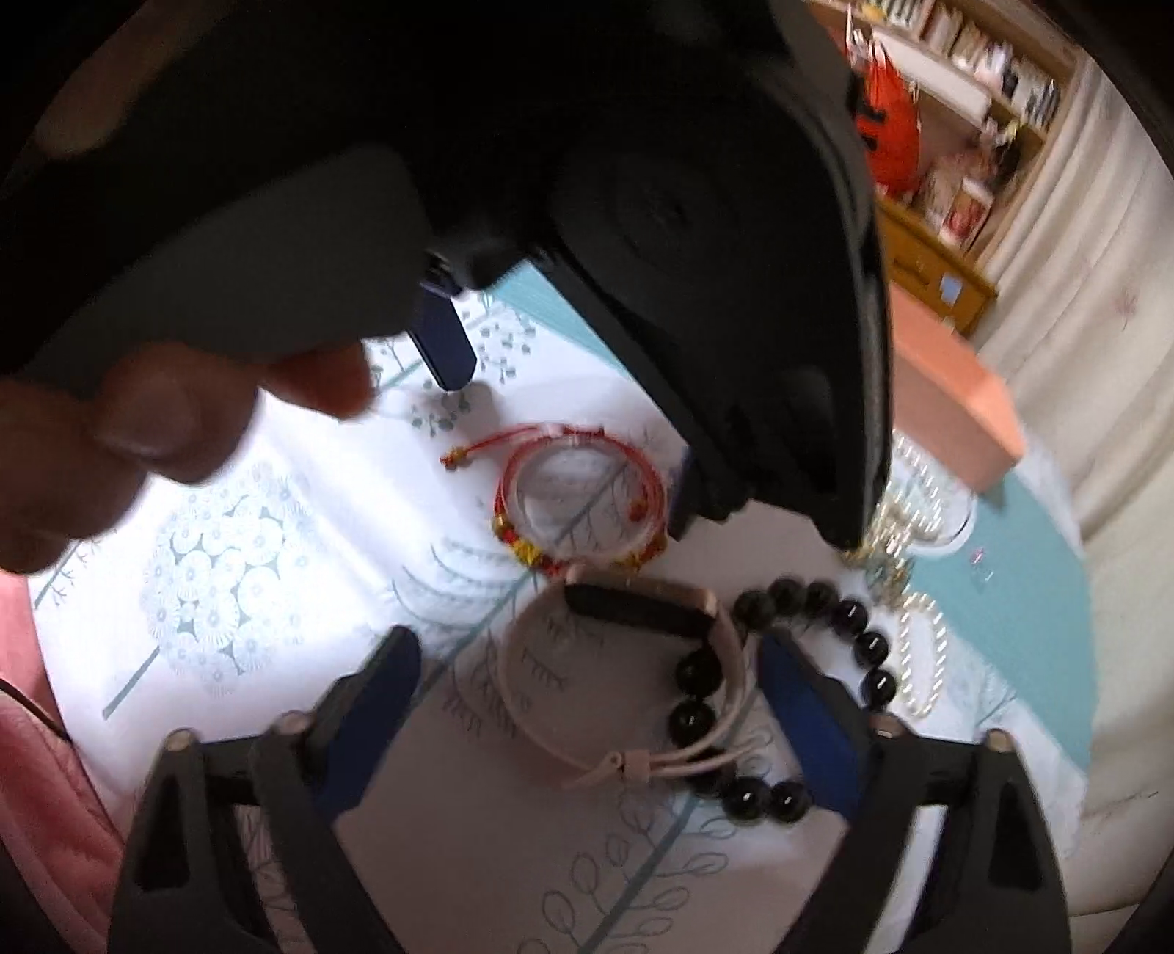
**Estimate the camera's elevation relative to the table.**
approx. 14.0 cm

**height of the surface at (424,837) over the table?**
approx. 0.0 cm

